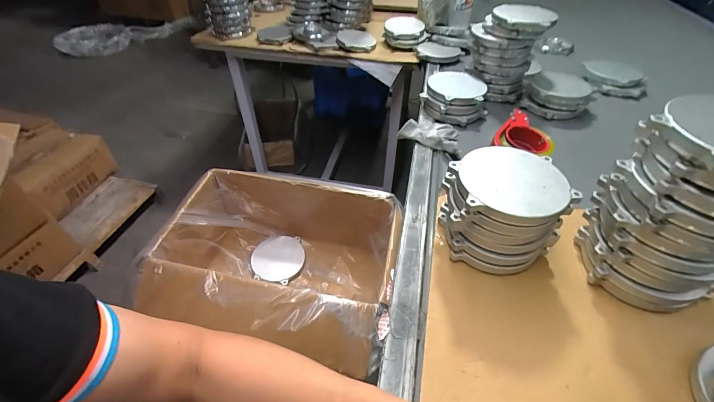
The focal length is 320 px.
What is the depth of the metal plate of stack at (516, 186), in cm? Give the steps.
Edges: (459, 161), (581, 199)
True size ≈ 16.1 cm
Size in the image = √((581 - 459)² + (199 - 161)²) = 128 px
Distance from the camera = focal length × true size / size in the image = 320 × 16.1 / 128 = 40.2 cm
